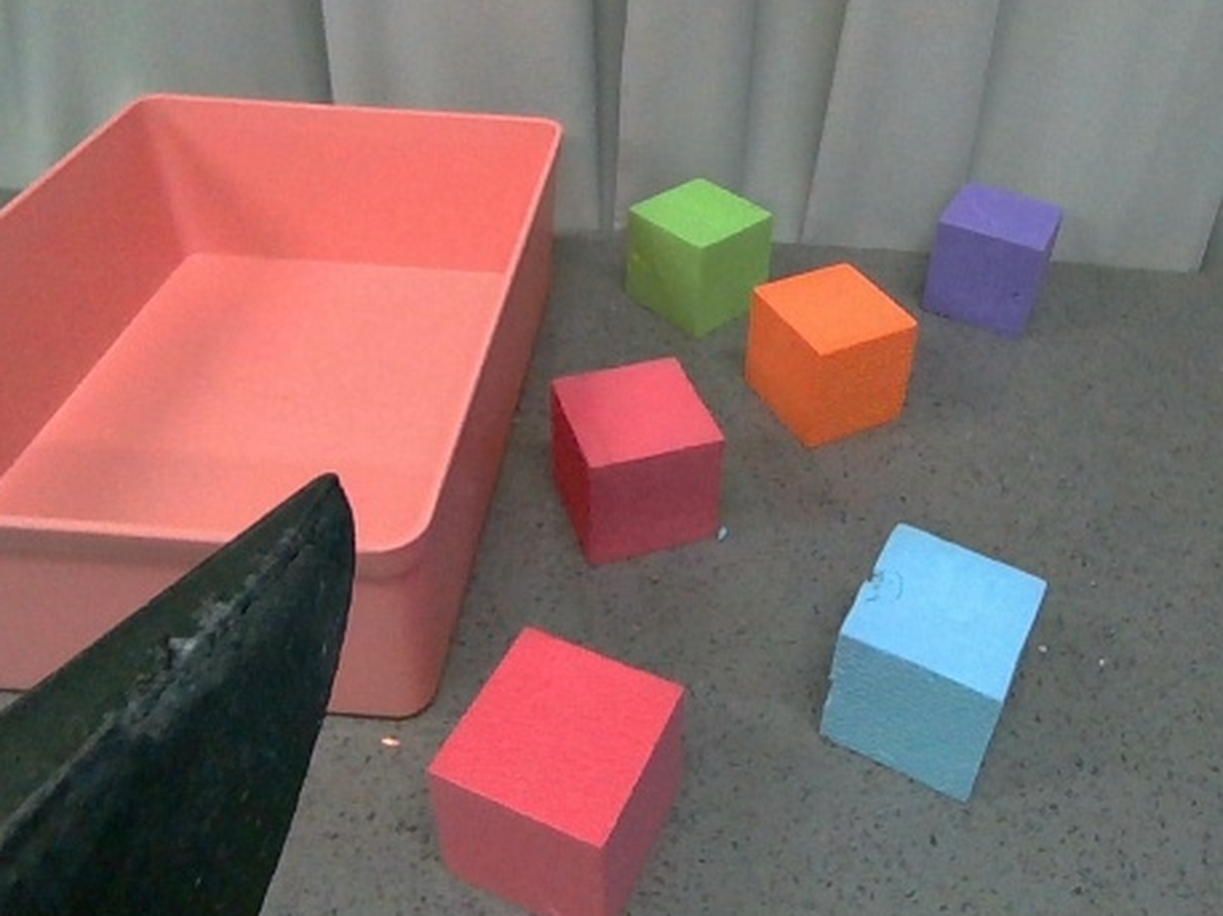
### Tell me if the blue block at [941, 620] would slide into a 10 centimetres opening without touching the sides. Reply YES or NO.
YES.

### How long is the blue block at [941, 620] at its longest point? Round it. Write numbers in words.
Eight centimetres.

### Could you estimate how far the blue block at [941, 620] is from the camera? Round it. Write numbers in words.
Thirty-seven centimetres.

